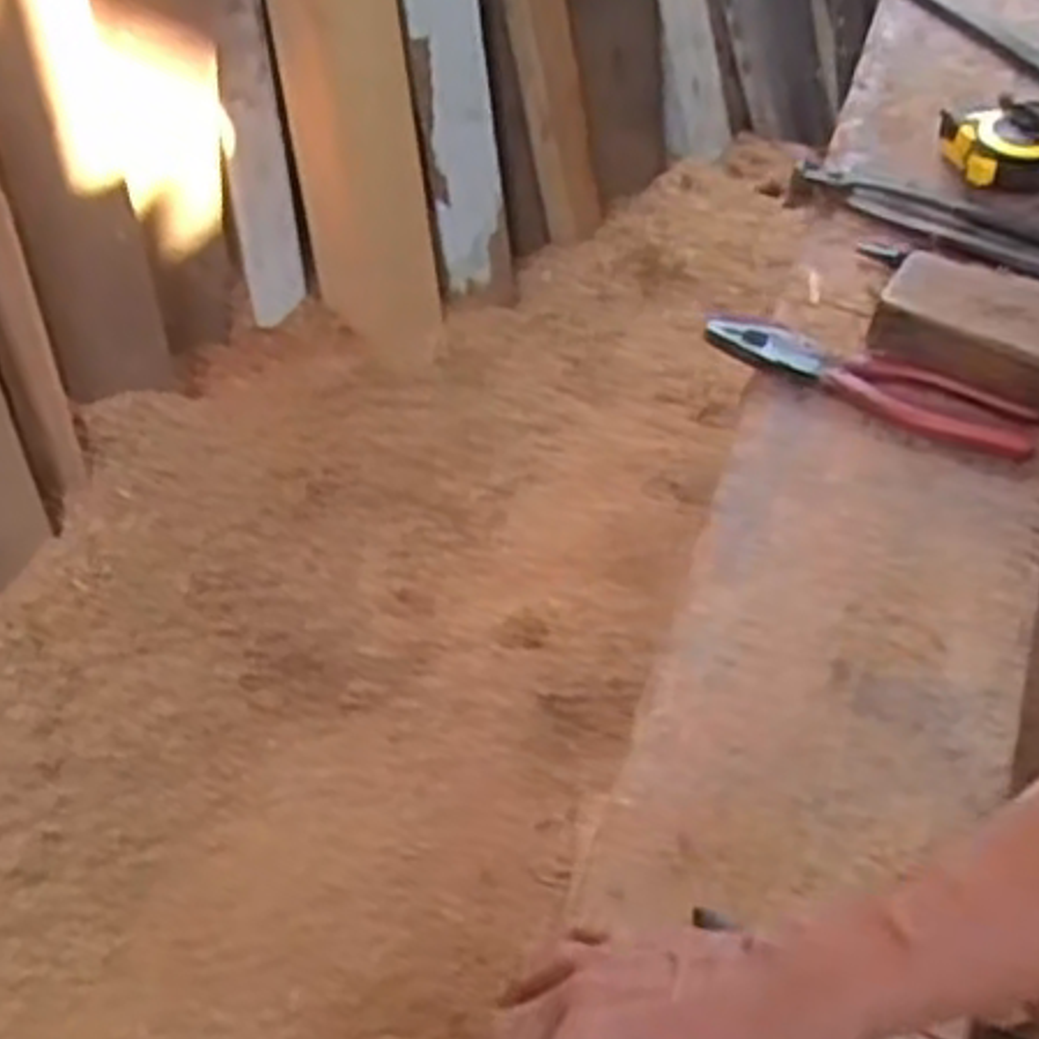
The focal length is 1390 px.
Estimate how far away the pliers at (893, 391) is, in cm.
87.2
